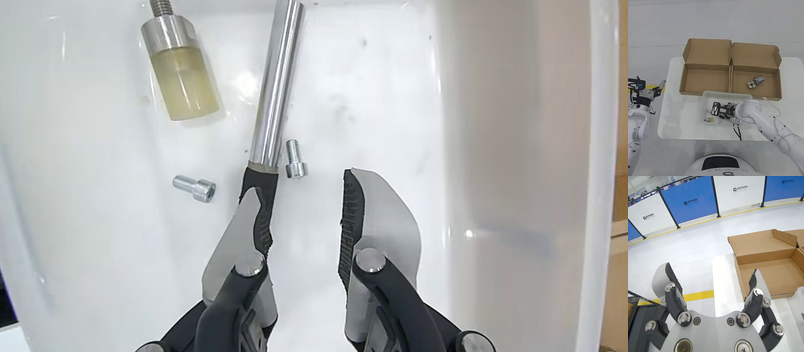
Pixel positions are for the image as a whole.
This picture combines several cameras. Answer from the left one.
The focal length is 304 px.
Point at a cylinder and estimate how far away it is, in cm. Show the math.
Pixel: (177, 64)
Endpoints: (151, 65), (200, 48)
Size in pixels = √((200 - 151)² + (65 - 48)²) = 52 px
Physical size ≈ 2.4 cm
Depth = focal length · physical size / size in pixels = 304 · 2.4 / 52 = 14.0 cm
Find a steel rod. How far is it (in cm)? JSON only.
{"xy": [278, 82], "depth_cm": 16.6}
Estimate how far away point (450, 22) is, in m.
0.179
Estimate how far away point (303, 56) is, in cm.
16.9
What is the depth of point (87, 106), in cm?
15.5
